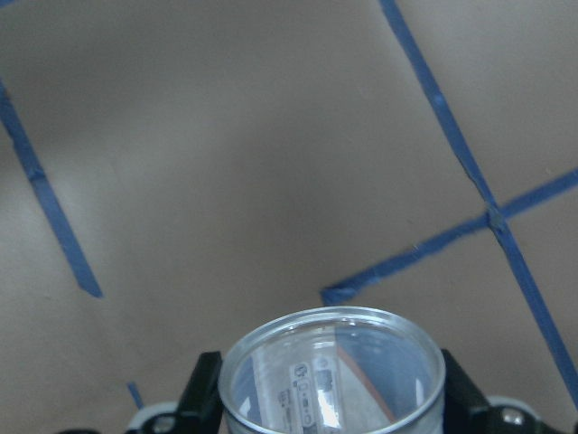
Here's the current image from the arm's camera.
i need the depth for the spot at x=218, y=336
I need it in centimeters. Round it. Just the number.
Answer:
25
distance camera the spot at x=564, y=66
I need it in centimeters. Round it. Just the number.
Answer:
27
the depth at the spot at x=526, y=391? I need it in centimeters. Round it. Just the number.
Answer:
26
